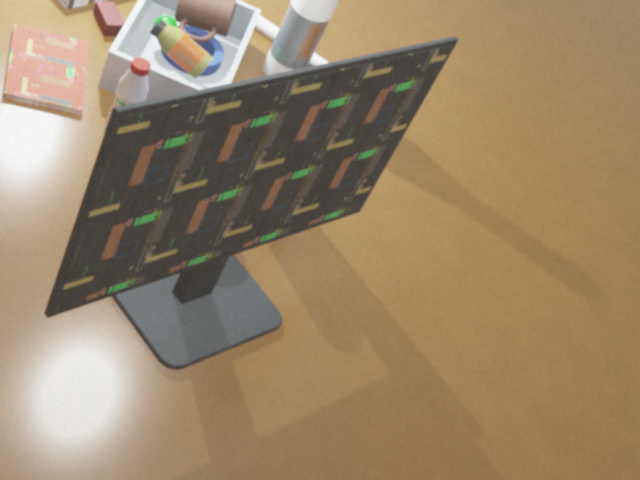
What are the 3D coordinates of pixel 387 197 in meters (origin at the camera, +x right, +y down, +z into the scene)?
(0.117, -0.074, 1.965)

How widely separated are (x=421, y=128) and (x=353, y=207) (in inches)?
19.34

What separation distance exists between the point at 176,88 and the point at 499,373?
2.279ft

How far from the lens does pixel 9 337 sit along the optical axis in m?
1.469

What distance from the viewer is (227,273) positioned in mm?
1681

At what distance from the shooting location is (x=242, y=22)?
208.9 centimetres

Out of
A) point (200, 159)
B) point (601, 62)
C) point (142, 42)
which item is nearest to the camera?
point (200, 159)

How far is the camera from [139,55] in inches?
77.52

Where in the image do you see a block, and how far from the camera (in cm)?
(108, 18), 196.9 cm

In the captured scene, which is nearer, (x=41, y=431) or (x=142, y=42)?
(x=41, y=431)

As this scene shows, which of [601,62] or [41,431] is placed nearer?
[41,431]

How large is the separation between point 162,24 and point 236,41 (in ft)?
0.743

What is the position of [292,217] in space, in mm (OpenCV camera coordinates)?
(-39, -32, 1598)

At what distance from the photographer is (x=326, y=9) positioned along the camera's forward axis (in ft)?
6.444

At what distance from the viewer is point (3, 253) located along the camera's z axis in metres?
1.560

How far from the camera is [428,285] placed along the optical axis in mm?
1848

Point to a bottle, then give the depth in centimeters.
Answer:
(181,48), 191.3 centimeters

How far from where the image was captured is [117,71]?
6.072 feet

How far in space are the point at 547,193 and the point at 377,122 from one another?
714 millimetres
